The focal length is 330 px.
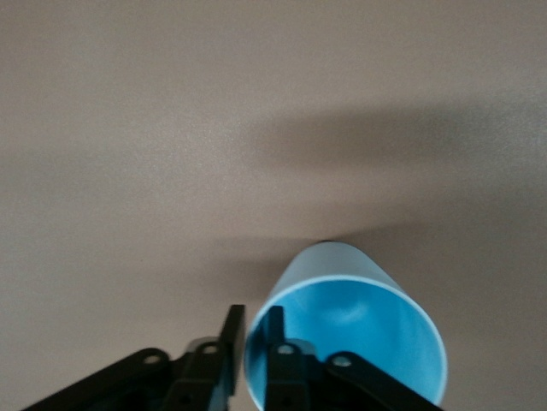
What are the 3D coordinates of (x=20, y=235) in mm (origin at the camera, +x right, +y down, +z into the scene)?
(-169, 18, 217)

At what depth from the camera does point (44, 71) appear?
197 millimetres

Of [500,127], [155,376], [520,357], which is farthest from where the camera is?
[520,357]

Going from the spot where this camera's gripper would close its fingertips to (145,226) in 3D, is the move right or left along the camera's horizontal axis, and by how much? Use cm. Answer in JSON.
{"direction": "left", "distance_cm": 7.1}

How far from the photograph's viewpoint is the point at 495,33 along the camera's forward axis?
0.170 metres

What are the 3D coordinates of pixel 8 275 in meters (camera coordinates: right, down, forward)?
(-0.182, 0.045, 0.223)

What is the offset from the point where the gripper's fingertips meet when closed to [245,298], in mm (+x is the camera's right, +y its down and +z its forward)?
(-9, -6, 45)

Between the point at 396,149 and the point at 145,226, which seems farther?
the point at 145,226

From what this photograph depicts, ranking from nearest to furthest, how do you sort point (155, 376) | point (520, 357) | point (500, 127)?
point (155, 376) → point (500, 127) → point (520, 357)

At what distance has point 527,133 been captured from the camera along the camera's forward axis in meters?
0.176

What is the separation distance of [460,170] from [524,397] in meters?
0.146

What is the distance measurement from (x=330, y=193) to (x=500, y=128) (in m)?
0.097

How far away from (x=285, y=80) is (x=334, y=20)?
40 mm

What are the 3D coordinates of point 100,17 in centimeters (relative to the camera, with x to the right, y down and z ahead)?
(-10.1, -11.0, 18.8)

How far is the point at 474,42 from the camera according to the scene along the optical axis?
17.1 cm

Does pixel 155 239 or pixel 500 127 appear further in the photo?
pixel 155 239

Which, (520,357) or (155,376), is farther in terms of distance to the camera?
(520,357)

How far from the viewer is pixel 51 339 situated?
0.751 feet

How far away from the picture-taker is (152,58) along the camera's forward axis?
189mm

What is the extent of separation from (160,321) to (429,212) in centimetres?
18.2

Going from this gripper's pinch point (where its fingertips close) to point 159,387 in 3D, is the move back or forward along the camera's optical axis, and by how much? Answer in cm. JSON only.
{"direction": "back", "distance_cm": 5.8}

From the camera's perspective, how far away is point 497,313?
194mm

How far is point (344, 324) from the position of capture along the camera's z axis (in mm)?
198

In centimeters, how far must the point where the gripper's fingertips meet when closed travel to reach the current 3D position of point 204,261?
6.2

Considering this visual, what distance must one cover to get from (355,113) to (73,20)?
0.171 meters

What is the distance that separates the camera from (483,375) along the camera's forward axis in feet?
0.662

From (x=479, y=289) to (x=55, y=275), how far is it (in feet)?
0.883
